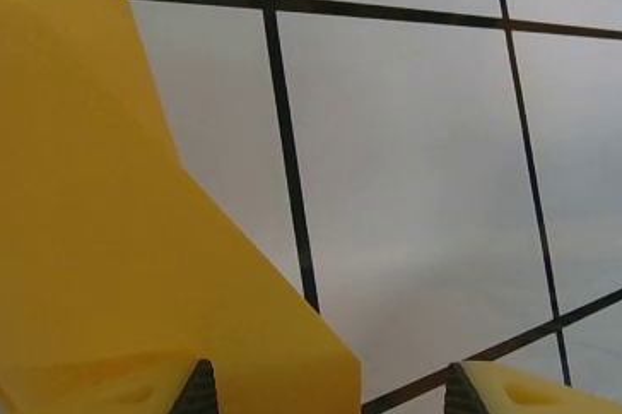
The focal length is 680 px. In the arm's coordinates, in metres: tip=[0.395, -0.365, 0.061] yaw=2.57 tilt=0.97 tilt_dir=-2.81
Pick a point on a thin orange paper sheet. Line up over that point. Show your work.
Thin orange paper sheet: pixel (76, 257)
Going straight down, the gripper lands at: (158, 369)
Gap right in the image ≈ -0.020 m
Gap up in the image ≈ 0.020 m
Image right, in the arm's axes = (cos(yaw), sin(yaw)) = (cos(2.57), sin(2.57)) = (-0.841, 0.541)
Image up, in the arm's axes = (-sin(yaw), cos(yaw)) = (-0.541, -0.841)
Move = gap right * image right + gap up * image up = -0.020 * (-0.841, 0.541) + 0.020 * (-0.541, -0.841) = (0.006, -0.028) m
New position = tip + move = (0.395, -0.365) + (0.006, -0.028) = (0.401, -0.393) m
Distance to move = sqrt(0.006^2 + (-0.028)^2) = 0.029 m
Lined up before moving (within 0.02 m)? 0.029 >= 0.02, so no
